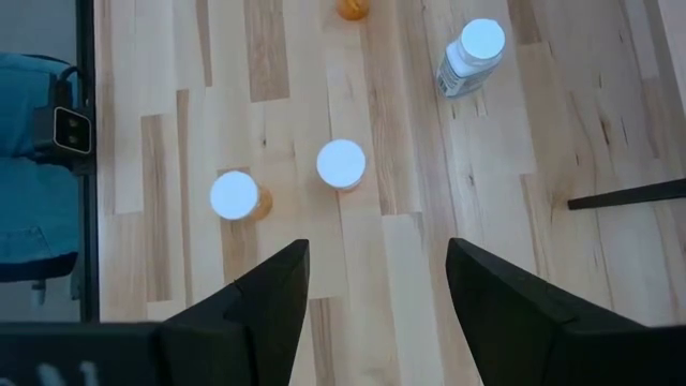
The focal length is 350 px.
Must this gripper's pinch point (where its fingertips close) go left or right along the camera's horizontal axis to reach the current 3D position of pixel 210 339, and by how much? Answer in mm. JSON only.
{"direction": "left", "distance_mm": 29}

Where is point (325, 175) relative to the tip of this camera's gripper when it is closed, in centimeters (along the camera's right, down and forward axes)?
(-3.1, -3.8, 21.0)

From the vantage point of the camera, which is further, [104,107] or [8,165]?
[8,165]

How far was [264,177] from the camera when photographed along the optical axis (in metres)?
0.389

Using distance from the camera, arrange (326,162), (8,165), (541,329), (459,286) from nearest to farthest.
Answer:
(541,329) < (459,286) < (326,162) < (8,165)

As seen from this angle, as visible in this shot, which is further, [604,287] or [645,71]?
[645,71]

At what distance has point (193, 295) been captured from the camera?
377mm

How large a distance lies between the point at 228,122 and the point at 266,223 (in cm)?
12.5

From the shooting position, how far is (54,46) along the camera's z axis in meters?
0.538

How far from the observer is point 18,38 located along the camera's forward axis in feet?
1.822

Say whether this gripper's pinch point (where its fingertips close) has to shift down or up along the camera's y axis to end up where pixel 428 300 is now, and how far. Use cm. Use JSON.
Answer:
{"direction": "down", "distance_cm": 9.2}

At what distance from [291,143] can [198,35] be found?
0.177m

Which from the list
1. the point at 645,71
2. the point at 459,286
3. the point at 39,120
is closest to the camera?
the point at 459,286

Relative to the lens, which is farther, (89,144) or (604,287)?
(89,144)

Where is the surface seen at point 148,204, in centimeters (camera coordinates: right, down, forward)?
(-22.5, 0.9, 39.1)

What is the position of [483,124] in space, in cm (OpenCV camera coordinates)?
(15.3, -8.0, 38.7)

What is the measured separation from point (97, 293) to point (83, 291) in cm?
1.5

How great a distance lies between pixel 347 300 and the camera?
1.213ft

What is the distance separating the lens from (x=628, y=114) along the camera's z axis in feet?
1.252

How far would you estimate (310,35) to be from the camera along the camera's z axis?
0.408 meters

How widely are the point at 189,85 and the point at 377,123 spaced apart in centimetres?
22.6

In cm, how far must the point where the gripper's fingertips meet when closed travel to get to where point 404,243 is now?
27.2

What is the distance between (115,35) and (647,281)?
664mm

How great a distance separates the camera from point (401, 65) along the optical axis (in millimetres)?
399

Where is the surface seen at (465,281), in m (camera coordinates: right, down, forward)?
(0.031, 0.022, 0.091)

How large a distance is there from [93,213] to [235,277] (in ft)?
0.589

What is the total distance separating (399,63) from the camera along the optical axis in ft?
1.311
